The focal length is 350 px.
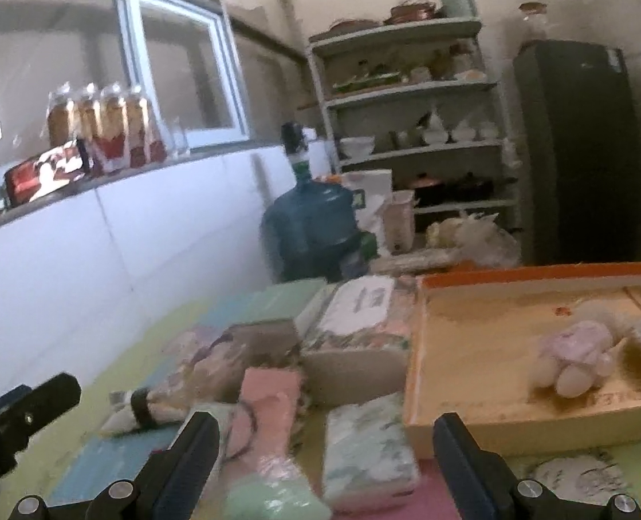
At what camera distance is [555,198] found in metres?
1.549

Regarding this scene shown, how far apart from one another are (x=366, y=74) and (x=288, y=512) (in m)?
2.302

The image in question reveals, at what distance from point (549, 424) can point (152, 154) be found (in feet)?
2.396

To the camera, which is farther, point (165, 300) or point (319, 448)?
point (165, 300)

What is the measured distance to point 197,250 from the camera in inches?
29.34

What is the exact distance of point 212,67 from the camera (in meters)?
1.102

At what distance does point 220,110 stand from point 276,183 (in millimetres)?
338

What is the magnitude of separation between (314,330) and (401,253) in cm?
124.8

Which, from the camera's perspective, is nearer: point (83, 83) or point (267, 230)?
point (83, 83)

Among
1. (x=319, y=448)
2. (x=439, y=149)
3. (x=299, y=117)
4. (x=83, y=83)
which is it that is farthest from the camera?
(x=299, y=117)

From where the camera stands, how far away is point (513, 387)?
0.223 m

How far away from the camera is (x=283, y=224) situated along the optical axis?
1060 mm

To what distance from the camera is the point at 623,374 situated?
19.2 centimetres

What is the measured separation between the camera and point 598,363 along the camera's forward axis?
0.182 meters

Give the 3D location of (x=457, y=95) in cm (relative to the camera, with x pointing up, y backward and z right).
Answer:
(104.0, -188.1, 81.1)

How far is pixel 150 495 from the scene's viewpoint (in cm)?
6.0

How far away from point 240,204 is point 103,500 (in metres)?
0.939

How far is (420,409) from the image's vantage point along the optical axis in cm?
22.9

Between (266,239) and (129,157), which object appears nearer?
(129,157)

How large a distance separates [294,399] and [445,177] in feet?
6.803

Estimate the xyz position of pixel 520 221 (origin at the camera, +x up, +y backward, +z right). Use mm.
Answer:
(265, -1788, 1128)

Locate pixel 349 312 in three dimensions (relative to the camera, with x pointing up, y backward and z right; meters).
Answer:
(-0.043, -0.284, 0.024)

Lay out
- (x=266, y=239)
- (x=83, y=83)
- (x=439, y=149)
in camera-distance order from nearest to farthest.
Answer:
(x=83, y=83), (x=266, y=239), (x=439, y=149)
